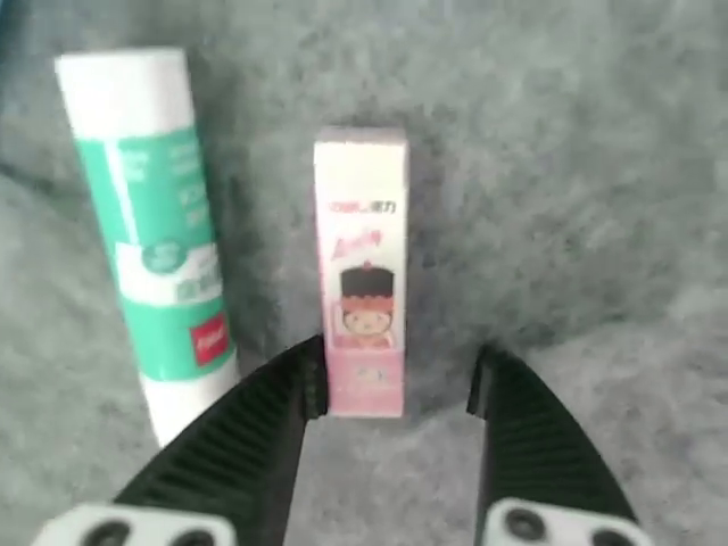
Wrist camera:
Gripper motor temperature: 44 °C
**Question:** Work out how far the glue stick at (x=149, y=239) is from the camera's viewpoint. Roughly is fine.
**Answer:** Looks like 10 cm.

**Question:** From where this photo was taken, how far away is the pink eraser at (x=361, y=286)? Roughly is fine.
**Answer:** Approximately 10 cm.

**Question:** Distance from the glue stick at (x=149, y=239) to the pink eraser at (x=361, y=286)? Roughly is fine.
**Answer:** Straight line: 4 cm.

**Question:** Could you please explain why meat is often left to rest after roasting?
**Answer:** Resting lets the juices settle back into the meat, so it loses less of them when it is carved.

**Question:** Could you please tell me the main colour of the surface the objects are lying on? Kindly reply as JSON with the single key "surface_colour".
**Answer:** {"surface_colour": "grey"}

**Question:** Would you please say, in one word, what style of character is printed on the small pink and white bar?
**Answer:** Cartoon

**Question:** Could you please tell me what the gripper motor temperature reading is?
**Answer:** The gripper motor temperature is 44 °C.

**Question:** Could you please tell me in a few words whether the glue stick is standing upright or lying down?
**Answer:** Lying down

